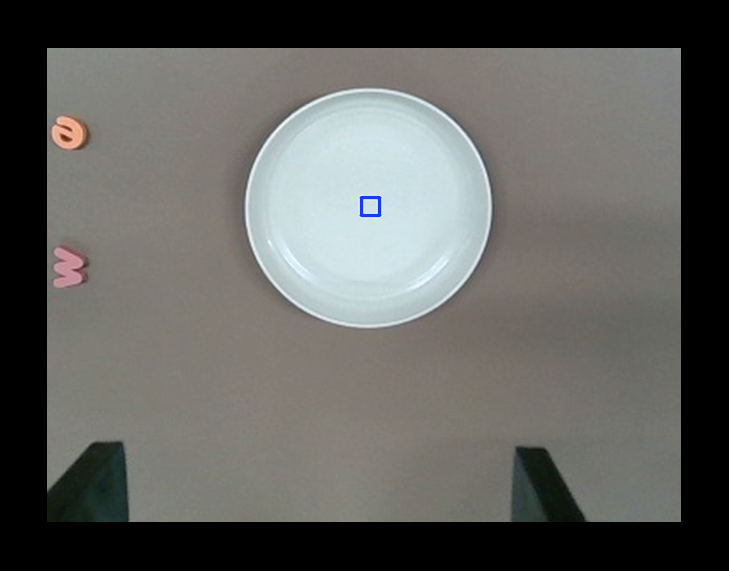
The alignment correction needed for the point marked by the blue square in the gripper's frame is 1.6 centimetres right and 2.7 centimetres up.
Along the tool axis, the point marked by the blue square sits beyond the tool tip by 39.3 centimetres.
